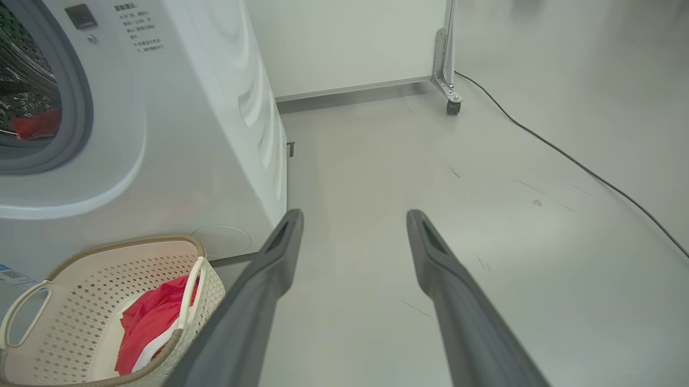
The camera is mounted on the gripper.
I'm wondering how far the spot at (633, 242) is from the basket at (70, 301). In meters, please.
1.013

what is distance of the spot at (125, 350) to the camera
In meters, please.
0.372

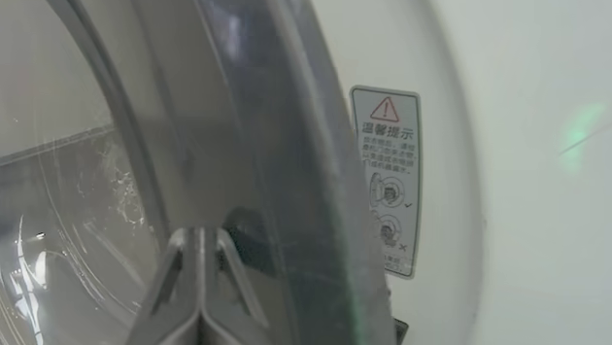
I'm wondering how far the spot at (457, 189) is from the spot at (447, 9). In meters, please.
0.056

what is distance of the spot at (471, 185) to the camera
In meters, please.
0.164

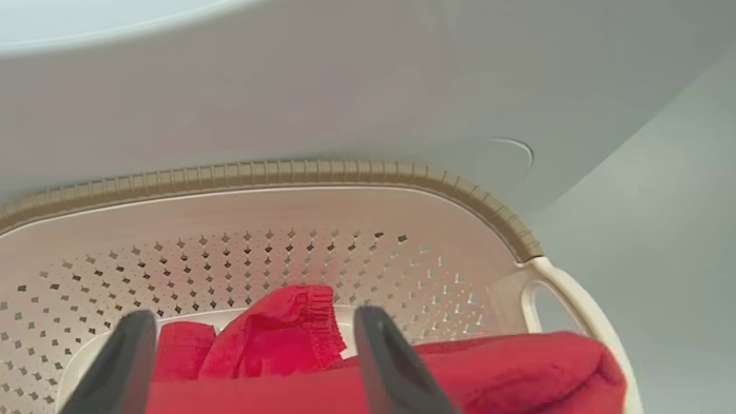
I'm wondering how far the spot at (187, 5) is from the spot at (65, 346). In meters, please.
0.210

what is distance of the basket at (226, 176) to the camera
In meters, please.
0.226

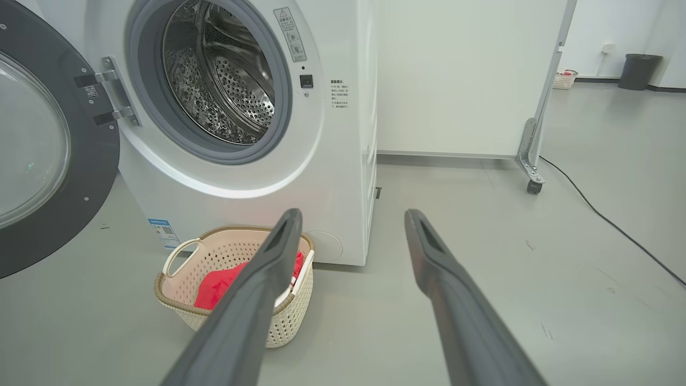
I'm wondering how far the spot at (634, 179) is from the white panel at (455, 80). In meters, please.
0.786

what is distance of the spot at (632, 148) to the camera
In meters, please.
1.160

